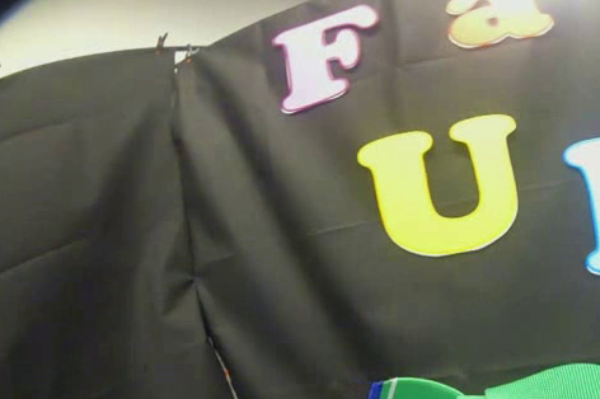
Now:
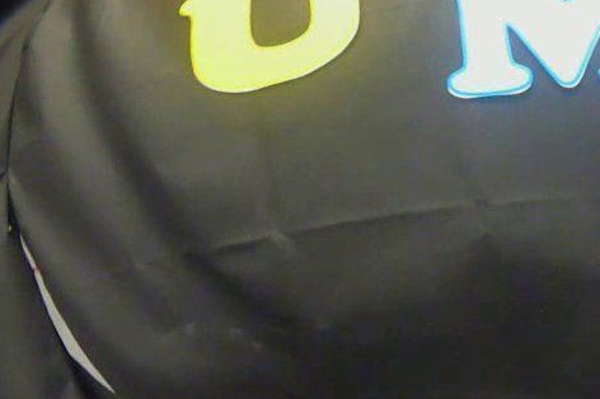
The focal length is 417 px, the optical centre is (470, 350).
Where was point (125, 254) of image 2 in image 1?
[321, 374]
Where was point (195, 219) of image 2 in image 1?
[392, 355]
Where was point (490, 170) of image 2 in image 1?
out of view
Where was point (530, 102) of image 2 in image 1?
out of view
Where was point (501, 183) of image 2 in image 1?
out of view
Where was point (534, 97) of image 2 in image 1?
out of view
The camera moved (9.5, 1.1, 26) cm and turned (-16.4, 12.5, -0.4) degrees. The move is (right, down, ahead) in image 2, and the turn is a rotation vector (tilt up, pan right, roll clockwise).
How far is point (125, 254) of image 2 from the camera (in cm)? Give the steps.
Match in image 1: (321, 374)
Lens distortion: too large to triangulate
Estimated depth ≈ 54.1 cm
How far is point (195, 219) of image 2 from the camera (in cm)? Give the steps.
Match in image 1: (392, 355)
Lens distortion: too large to triangulate
Estimated depth ≈ 54.4 cm
